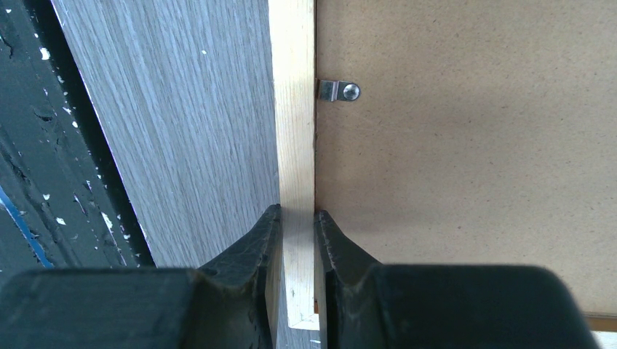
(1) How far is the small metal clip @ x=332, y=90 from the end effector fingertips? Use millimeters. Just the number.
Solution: 61
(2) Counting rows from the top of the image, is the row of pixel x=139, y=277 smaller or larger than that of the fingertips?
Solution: larger
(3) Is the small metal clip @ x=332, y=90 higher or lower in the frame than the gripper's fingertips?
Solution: higher
